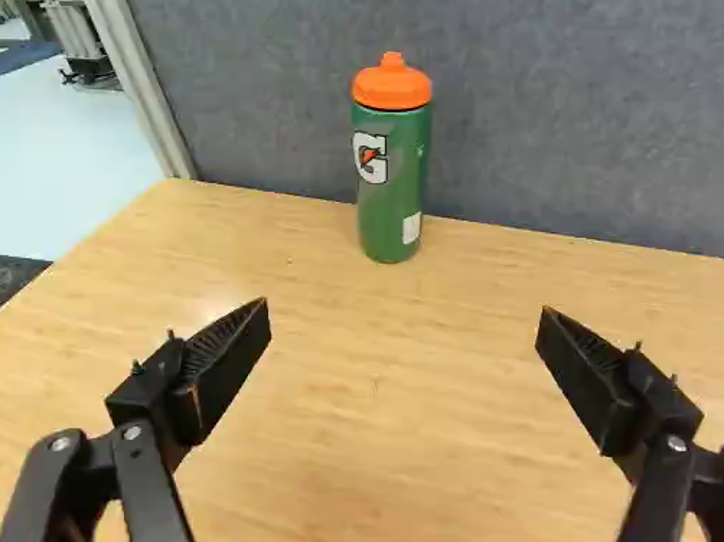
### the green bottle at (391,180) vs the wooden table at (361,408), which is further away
The green bottle.

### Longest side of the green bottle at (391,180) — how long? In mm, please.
217mm.

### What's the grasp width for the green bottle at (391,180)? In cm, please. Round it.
7cm.

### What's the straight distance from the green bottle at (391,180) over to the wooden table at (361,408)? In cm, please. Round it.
20cm.

